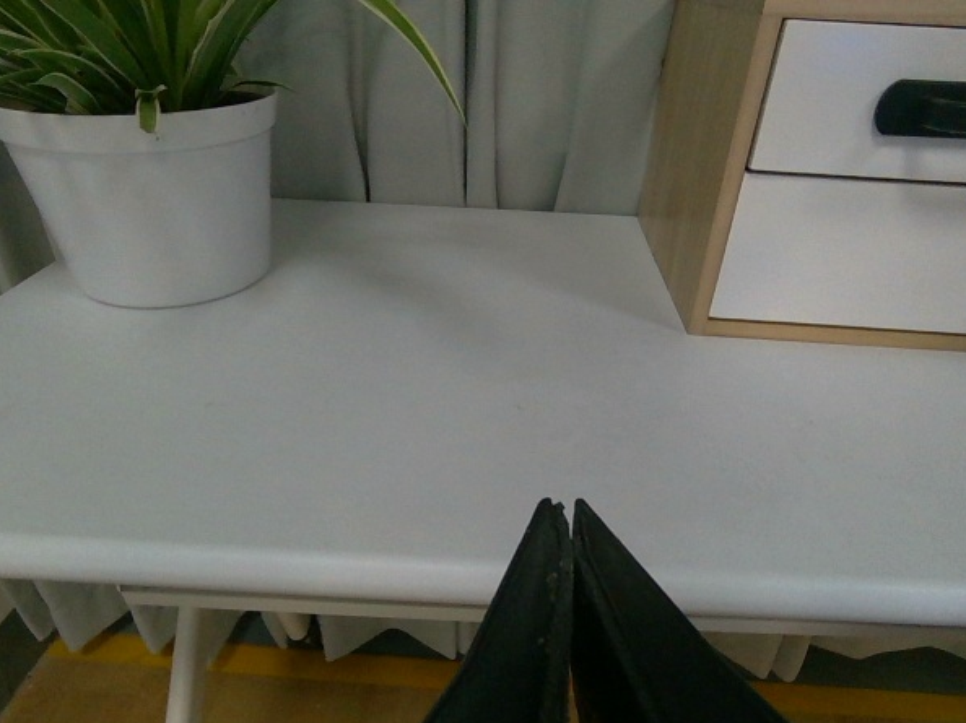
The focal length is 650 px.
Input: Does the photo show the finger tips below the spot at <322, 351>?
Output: yes
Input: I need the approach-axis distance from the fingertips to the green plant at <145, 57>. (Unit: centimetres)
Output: around 35.6 cm
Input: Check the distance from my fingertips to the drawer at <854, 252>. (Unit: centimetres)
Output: around 39.4 cm
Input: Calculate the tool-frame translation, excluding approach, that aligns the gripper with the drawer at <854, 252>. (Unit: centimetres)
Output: right by 22.1 cm / down by 5.7 cm
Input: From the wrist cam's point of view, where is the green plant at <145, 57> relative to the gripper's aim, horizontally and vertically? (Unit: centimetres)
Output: left by 21.6 cm / up by 5.2 cm
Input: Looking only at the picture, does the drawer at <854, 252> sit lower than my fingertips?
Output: no
